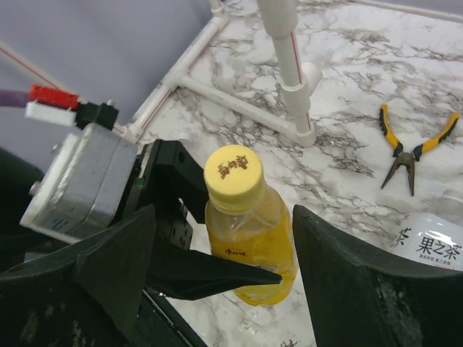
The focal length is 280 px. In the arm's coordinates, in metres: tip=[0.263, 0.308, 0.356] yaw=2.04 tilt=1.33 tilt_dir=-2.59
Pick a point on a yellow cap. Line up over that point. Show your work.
Yellow cap: pixel (233, 171)
Going straight down, the gripper lands at: (222, 212)
Offset right in the picture ≈ 0.013 m
Offset up in the picture ≈ 0.014 m
Picture right, in the arm's axes = (cos(yaw), sin(yaw)) = (cos(2.04), sin(2.04)) = (-0.452, 0.892)
Picture up, in the arm's axes = (-sin(yaw), cos(yaw)) = (-0.892, -0.452)
Move = offset right × picture right + offset up × picture up = 0.013 × (-0.452, 0.892) + 0.014 × (-0.892, -0.452) = (-0.018, 0.005) m
Goal = tip + move = (0.263, 0.308) + (-0.018, 0.005) = (0.245, 0.313) m
Length of the move = √((-0.018)² + 0.005²) = 0.019 m
Already lined up (within 0.02 m)? 0.019 < 0.02, so yes
